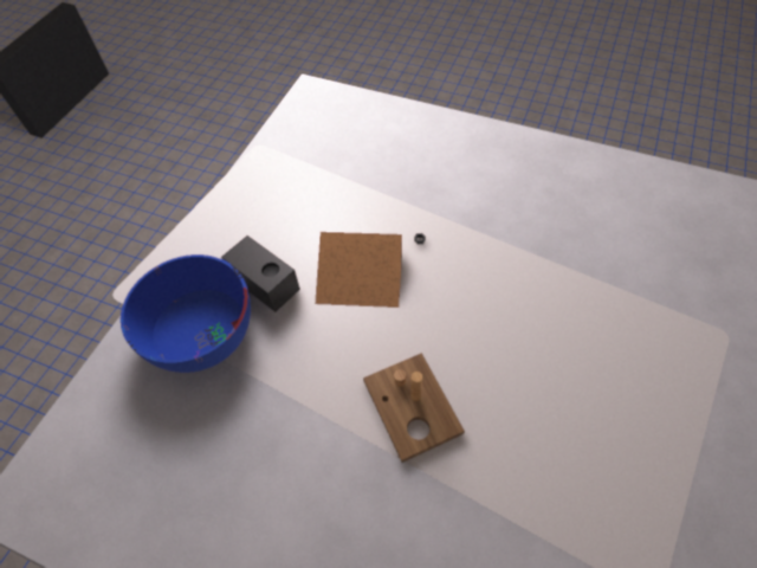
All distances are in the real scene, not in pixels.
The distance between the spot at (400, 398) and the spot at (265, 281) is 19.5 cm.
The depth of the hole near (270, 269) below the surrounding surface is 0.7 cm.
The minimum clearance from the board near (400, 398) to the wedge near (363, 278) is 6.6 cm.
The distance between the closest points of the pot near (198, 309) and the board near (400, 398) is 13.4 cm.
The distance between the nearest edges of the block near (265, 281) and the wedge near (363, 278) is 2.0 cm.
